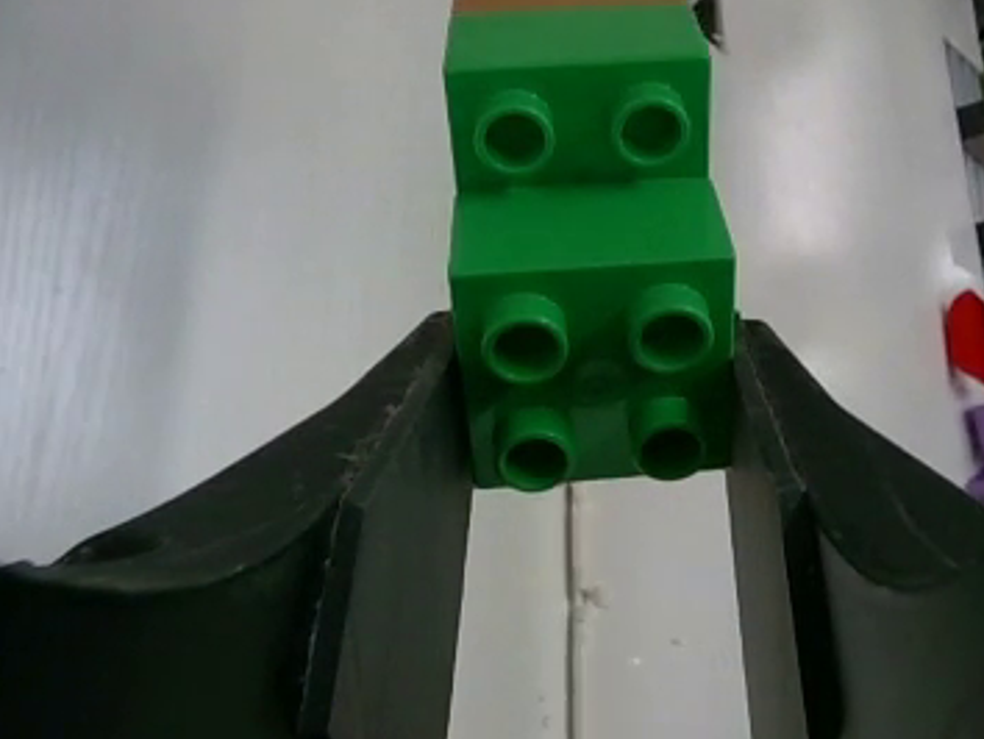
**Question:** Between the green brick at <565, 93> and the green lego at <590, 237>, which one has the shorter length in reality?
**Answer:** The green brick

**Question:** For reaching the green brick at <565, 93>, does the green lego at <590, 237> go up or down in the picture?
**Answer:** Up

